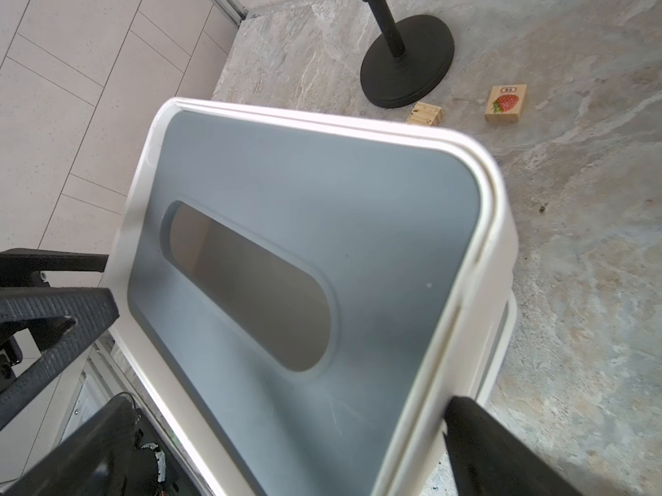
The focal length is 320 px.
> Tell me whether the black round stand at [397, 81] sits left of the fingers. Write 1 for yes and 0 for no.
0
> What 3D move, in the hand's own frame, puts the fingertips on the small wooden cube at [508, 96]? Reply in plain English.
The TCP reaches the small wooden cube at [508, 96] after a tool-frame translation of 0.22m right, 0.05m up and 0.28m forward.
> How far forward along the approach axis does the black round stand at [397, 81] sit relative to the gripper's fingertips? Reply in plain English.
To be level with the black round stand at [397, 81], the gripper must still advance 0.38m.
> Should the gripper go up or down in the onboard camera view so it's aimed squarely at the black round stand at [397, 81]? Reply in plain English.
In my own camera frame, to point at the black round stand at [397, 81] I have to go up.
